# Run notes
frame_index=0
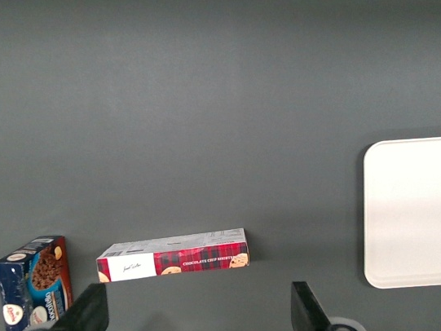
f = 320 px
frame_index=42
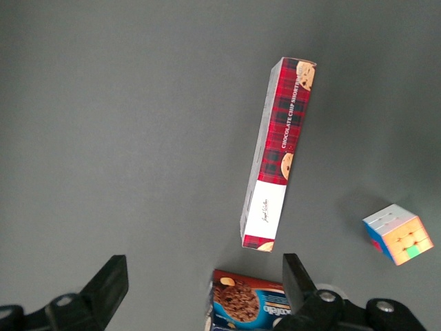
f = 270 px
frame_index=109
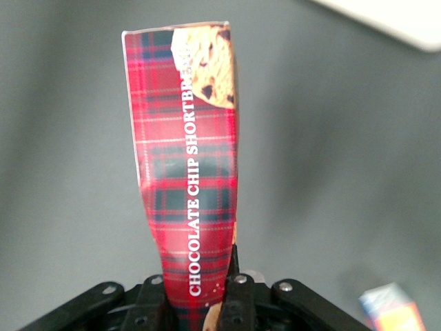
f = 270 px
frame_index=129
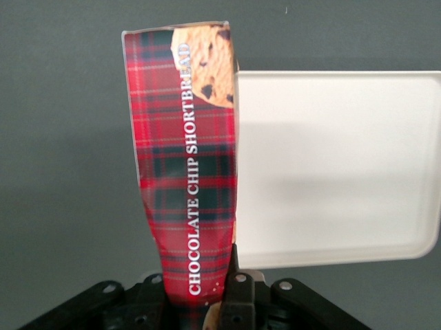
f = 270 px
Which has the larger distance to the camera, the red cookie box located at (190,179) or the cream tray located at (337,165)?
the cream tray
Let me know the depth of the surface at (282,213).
38 cm
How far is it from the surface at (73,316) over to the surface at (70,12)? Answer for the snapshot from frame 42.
40 cm
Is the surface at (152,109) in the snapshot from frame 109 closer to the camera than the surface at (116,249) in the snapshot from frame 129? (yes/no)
yes
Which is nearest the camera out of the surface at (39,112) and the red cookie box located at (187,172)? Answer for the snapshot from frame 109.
the red cookie box located at (187,172)
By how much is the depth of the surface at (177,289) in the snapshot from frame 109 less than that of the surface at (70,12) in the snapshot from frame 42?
25 cm
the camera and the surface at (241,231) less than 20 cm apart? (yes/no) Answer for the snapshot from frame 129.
no
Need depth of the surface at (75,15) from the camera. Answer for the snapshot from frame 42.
36 cm
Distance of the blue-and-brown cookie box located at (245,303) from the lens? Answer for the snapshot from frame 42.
39 cm
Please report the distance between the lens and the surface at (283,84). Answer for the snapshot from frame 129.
35 cm
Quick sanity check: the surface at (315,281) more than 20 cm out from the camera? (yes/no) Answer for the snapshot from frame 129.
yes
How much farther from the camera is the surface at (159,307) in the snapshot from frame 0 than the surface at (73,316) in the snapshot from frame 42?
48 cm
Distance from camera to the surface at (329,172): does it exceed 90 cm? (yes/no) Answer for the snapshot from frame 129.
no
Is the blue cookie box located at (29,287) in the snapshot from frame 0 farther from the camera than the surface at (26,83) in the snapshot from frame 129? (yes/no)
yes
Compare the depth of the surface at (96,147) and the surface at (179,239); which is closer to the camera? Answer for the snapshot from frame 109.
the surface at (179,239)
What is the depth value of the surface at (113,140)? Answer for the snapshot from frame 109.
44 cm
